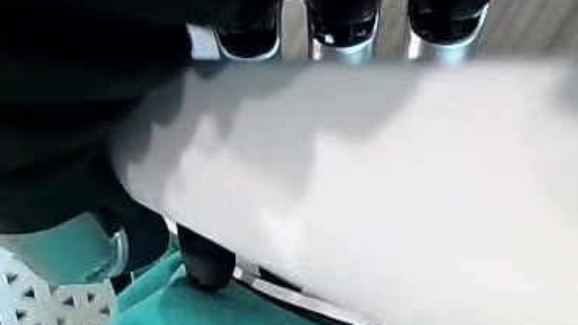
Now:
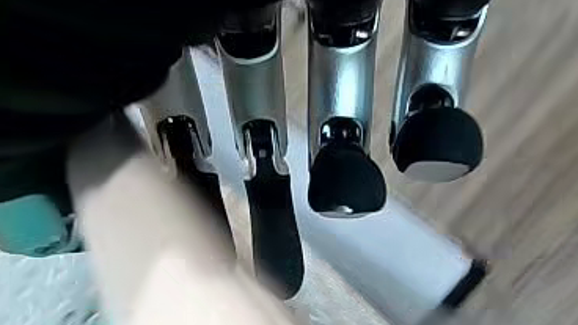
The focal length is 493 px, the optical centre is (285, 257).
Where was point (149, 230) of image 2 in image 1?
moved
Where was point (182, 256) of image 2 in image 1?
moved
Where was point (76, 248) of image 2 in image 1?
on the gripper
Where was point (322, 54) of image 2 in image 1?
on the gripper
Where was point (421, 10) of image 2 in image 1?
on the gripper
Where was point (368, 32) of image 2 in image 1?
on the gripper
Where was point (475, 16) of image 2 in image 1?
on the gripper
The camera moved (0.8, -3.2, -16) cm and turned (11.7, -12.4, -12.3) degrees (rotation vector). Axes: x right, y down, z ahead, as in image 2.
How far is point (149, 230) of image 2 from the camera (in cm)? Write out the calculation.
Match in image 1: it moved, so can't triangulate
Depth by eye ≈ 7.9 cm
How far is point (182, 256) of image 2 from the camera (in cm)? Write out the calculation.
Match in image 1: it moved, so can't triangulate
Depth by eye ≈ 7.4 cm
